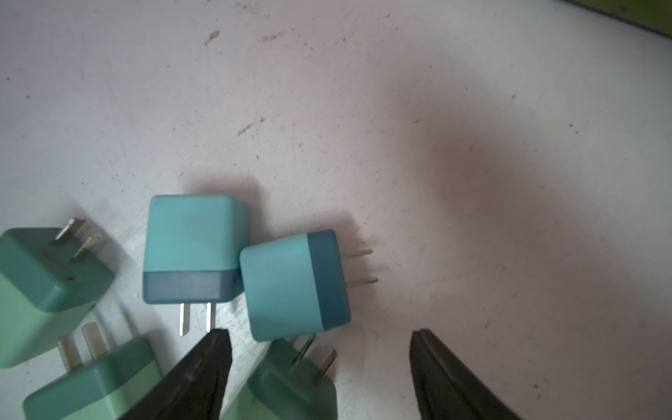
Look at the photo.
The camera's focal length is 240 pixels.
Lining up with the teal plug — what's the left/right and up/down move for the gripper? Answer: Left: 15 mm, then up: 16 mm
